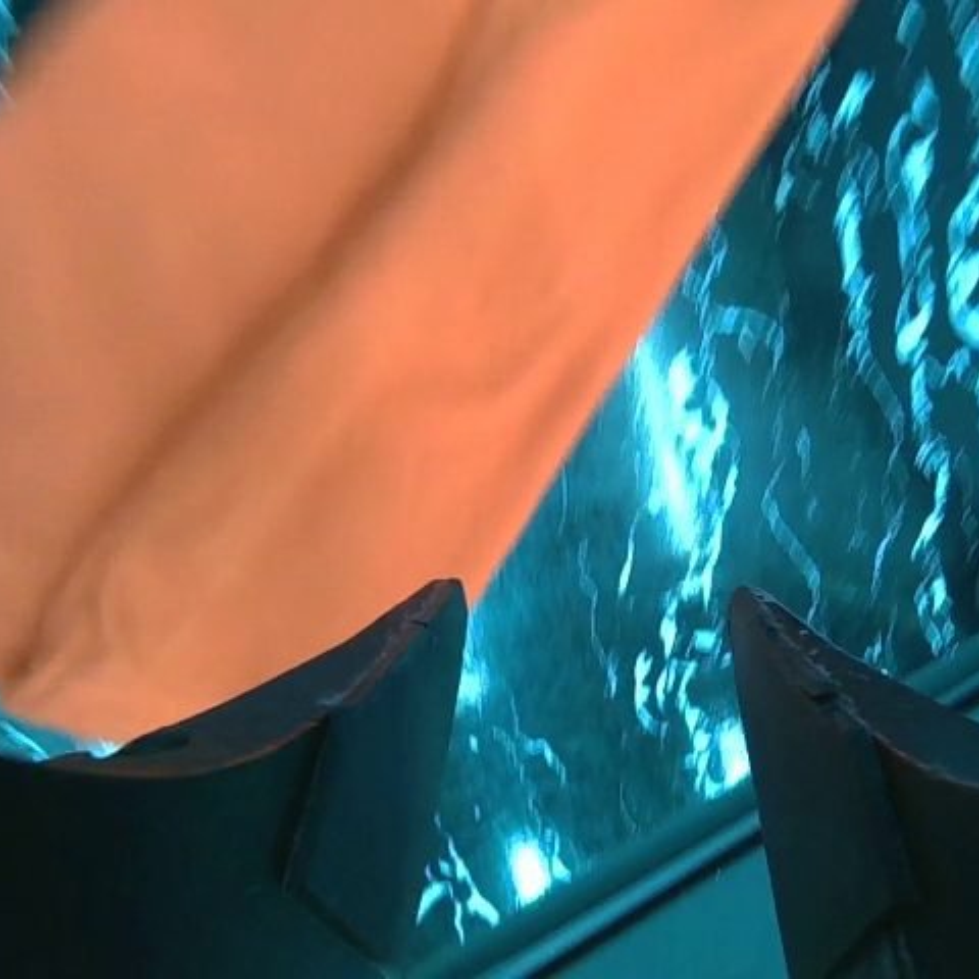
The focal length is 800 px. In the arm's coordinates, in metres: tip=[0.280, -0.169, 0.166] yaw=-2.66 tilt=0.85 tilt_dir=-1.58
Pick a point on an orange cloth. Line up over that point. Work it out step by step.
Orange cloth: pixel (311, 276)
Spot straight below the gripper: (399, 498)
Offset right in the image ~ -0.027 m
Offset up in the image ~ 0.073 m
Image right, in the arm's axes = (cos(yaw), sin(yaw)) = (cos(-2.66), sin(-2.66)) = (-0.886, -0.463)
Image up, in the arm's axes = (-sin(yaw), cos(yaw)) = (0.463, -0.886)
Move = offset right * image right + offset up * image up = -0.027 * (-0.886, -0.463) + 0.073 * (0.463, -0.886) = (0.058, -0.052) m
Goal = tip + move = (0.280, -0.169) + (0.058, -0.052) = (0.338, -0.221) m
Distance to move = sqrt(0.058**2 + (-0.052)**2) = 0.078 m
Lined up before the move (within 0.02 m)? 0.078 >= 0.02, so no
